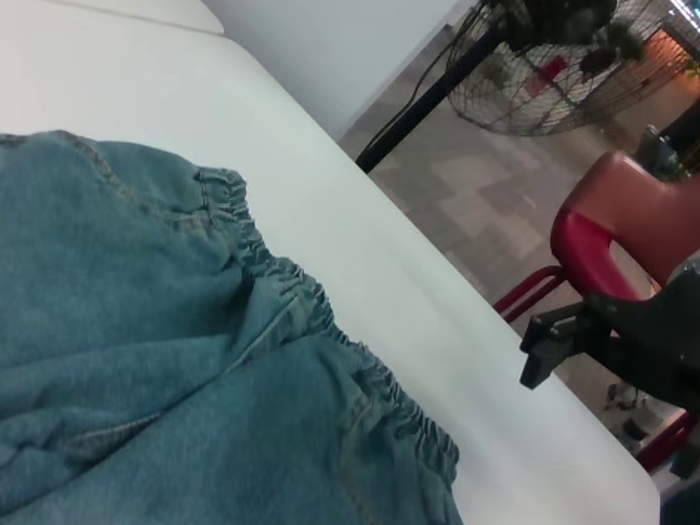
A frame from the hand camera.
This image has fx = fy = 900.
Is the spot at x=343, y=464 further back in the scene than the spot at x=361, y=195? True or false? false
Check whether the distance from the camera to the spot at x=95, y=258 is below 70 centimetres. True or false? true
Find the depth of the spot at x=432, y=12. [cm] Round it. around 87 centimetres
Quick one: depth of the spot at x=375, y=429 in cm? Round it. around 48 centimetres
Checking: how far is the spot at x=166, y=307 from my camera right now in cm? Round it. around 43 centimetres
What is the depth value of the spot at x=163, y=227 in cm? Round it. around 47 centimetres
